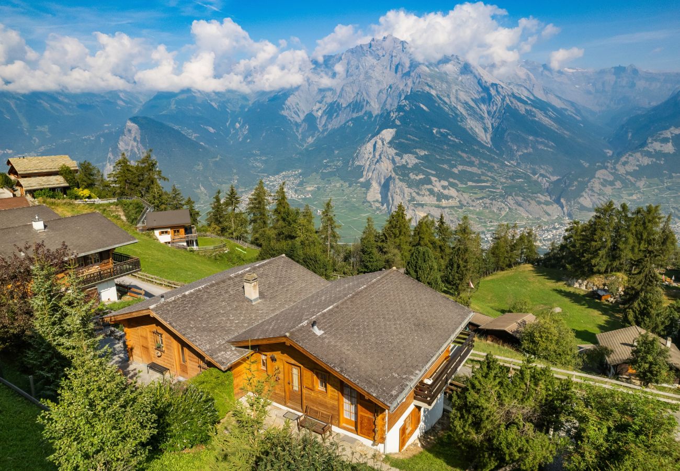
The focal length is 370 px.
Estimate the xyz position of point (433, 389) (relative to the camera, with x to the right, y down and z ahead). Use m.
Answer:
(4.17, 6.86, 16.56)

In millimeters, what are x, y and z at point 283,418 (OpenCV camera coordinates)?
(-2605, 8469, 17172)

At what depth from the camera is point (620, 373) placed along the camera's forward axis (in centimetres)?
3195

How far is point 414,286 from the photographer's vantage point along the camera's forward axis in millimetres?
23016

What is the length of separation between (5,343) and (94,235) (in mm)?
14757

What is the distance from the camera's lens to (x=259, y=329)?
18.5 meters

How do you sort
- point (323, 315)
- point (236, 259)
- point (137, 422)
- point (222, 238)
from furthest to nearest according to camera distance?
point (222, 238)
point (236, 259)
point (323, 315)
point (137, 422)

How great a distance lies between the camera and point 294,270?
88.1 ft

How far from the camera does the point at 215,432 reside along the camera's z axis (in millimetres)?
13875

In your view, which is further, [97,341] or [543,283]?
[543,283]

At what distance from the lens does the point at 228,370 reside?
57.6 ft

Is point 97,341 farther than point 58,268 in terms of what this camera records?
No

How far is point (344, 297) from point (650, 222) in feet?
243

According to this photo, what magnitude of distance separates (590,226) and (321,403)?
2952 inches

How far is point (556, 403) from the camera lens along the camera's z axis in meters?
13.1

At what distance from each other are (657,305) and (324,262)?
41.2 metres

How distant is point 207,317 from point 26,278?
8929 millimetres

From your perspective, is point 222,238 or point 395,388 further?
point 222,238

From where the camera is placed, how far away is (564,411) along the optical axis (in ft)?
42.3

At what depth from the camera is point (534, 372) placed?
14.1m

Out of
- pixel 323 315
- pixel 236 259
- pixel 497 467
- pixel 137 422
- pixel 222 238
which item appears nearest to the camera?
pixel 137 422

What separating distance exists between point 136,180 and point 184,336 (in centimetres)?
6541

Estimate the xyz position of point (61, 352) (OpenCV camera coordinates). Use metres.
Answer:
(-10.87, 4.56, 14.47)
